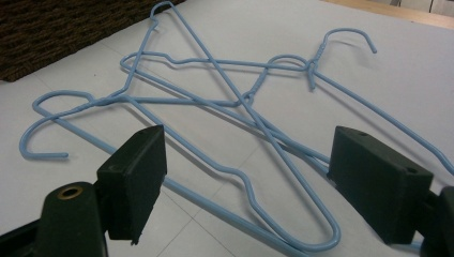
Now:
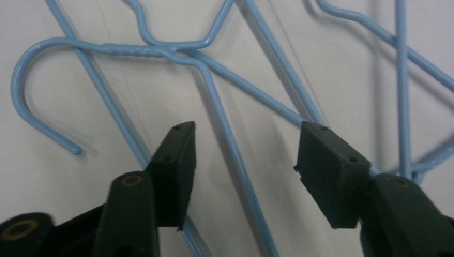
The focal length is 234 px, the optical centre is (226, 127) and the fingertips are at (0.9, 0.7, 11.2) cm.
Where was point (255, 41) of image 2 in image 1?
[151, 85]
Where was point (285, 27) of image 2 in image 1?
[163, 76]
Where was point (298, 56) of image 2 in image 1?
[174, 83]
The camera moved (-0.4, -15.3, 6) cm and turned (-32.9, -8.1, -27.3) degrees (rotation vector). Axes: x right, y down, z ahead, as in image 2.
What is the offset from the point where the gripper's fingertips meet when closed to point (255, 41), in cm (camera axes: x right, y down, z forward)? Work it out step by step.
Match in image 1: (151, 85)
Lens distortion: small
Corrected for the turn = (151, 85) rotated by (32.9, 8.1, 27.3) degrees = (241, -119)
Shift in y = -119 - 41 = -160 px
Pixels from centre = -119 - 127 = -246 px
Depth = (focal length × move down - pixels from centre × move ahead) / shift = (234 × (-15.3) - (-246) × 6) / (-160) = (-3580.2 - (-1476)) / (-160) = -2104.2 / (-160) = 13.2 cm
Right of the camera = (x - centre x) × depth / focal length = (255 - 226) × 13.2 / 234 = 1.6 cm
Down from the camera = (y - centre y) × depth / focal length = (41 - 127) × 13.2 / 234 = -4.9 cm
From the fingertips = (right, down, depth) - fingertips = (1.6, -4.9, 13.2) - (0.9, 0.7, 11.2) = (0.7, -5.6, 2.0) cm
Between the fingers? no
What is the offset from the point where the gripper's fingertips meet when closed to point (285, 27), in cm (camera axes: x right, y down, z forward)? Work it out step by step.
Match in image 1: (163, 76)
Lens distortion: small
Corrected for the turn = (163, 76) rotated by (32.9, 8.1, 27.3) degrees = (261, -128)
Shift in y = -128 - 27 = -155 px
Pixels from centre = -128 - 127 = -255 px
Depth = (focal length × move down - pixels from centre × move ahead) / shift = (234 × (-15.3) - (-255) × 6) / (-155) = (-3580.2 - (-1530)) / (-155) = -2050.2 / (-155) = 13.2 cm
Right of the camera = (x - centre x) × depth / focal length = (285 - 226) × 13.2 / 234 = 3.3 cm
Down from the camera = (y - centre y) × depth / focal length = (27 - 127) × 13.2 / 234 = -5.6 cm
From the fingertips = (right, down, depth) - fingertips = (3.3, -5.6, 13.2) - (0.9, 0.7, 11.2) = (2.4, -6.3, 2.0) cm
Between the fingers? no
